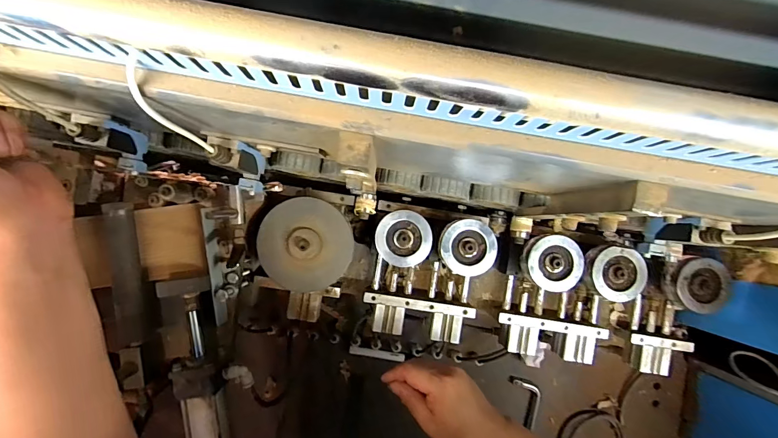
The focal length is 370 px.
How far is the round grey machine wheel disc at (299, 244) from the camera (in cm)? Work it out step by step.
Edge pixels: (255, 244), (355, 244)
True size ≈ 12.9 cm
Size in pixels = 355 − 255 = 100 px
Distance = focal length × true size / size in pixels = 370 × 12.9 / 100 = 47.7 cm
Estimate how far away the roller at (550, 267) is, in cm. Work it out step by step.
Edge pixels: (524, 259), (584, 259)
True size ≈ 8.0 cm
Size in pixels = 584 − 524 = 60 px
Distance = focal length × true size / size in pixels = 370 × 8.0 / 60 = 49.3 cm
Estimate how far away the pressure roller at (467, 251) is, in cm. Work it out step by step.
Edge pixels: (438, 248), (498, 248)
True size ≈ 7.8 cm
Size in pixels = 498 − 438 = 60 px
Distance = focal length × true size / size in pixels = 370 × 7.8 / 60 = 48.1 cm
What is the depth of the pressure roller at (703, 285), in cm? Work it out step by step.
Edge pixels: (703, 257), (703, 314)
True size ≈ 7.6 cm
Size in pixels = 314 − 257 = 57 px
Distance = focal length × true size / size in pixels = 370 × 7.6 / 57 = 49.3 cm
